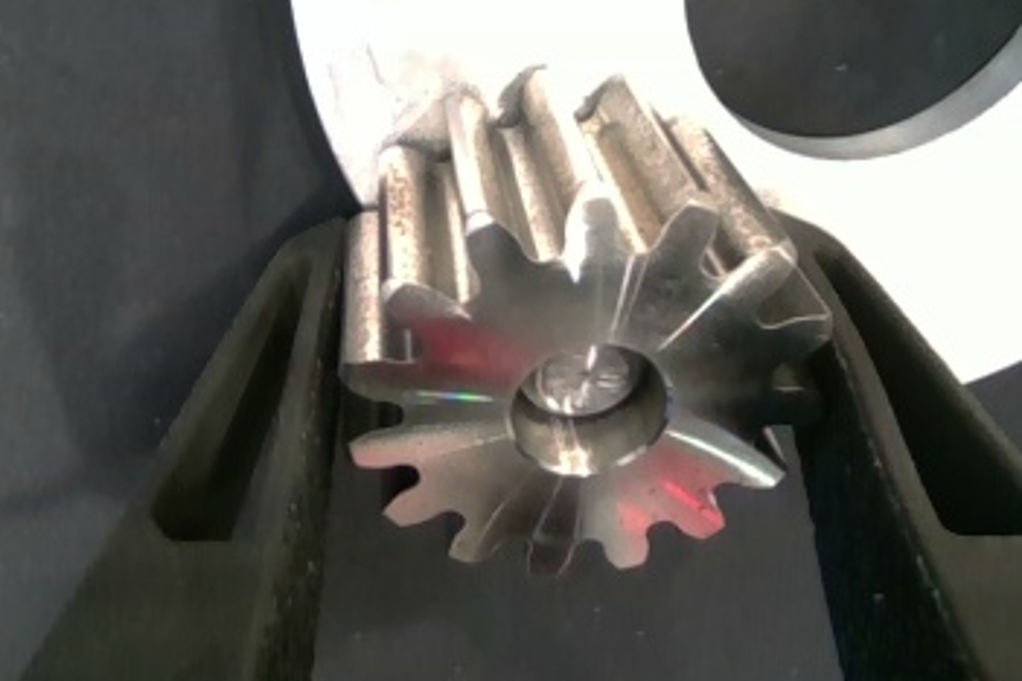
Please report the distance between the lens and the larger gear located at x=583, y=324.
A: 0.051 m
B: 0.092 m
B
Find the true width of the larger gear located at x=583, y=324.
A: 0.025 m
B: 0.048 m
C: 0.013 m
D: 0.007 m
B
